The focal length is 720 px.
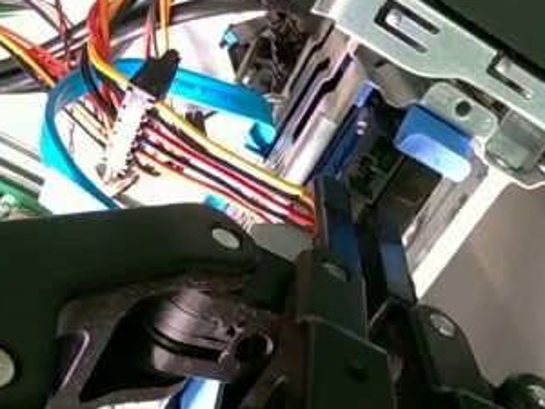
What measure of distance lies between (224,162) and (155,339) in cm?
6.7

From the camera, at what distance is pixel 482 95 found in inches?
6.16

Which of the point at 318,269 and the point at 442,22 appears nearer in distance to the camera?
the point at 318,269

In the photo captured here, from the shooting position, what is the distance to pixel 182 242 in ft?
0.343

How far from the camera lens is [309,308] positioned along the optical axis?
0.104m

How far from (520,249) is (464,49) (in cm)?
13.7

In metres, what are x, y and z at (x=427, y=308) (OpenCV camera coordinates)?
(0.028, 0.019, 0.126)

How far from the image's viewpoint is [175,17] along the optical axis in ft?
0.765

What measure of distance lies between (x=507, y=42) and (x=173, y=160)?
0.078m

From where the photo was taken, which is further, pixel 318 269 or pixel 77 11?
pixel 77 11

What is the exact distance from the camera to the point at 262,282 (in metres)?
0.116

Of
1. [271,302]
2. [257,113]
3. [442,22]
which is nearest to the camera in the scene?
[271,302]

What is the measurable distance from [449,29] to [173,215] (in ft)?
0.215

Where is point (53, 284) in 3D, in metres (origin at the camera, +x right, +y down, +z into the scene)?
(-0.025, 0.009, 0.084)

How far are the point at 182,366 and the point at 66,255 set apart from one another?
0.101 ft

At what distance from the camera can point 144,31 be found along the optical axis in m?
0.239

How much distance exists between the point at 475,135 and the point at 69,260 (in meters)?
0.099

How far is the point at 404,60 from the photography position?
0.141m

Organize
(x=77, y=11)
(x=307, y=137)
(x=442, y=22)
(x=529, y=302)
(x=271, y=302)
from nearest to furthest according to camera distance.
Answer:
(x=271, y=302), (x=442, y=22), (x=307, y=137), (x=529, y=302), (x=77, y=11)

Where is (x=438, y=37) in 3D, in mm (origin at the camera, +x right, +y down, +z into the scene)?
(32, -31, 139)

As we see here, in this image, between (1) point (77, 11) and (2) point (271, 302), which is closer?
(2) point (271, 302)

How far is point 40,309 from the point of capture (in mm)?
79

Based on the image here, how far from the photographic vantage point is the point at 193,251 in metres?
0.104
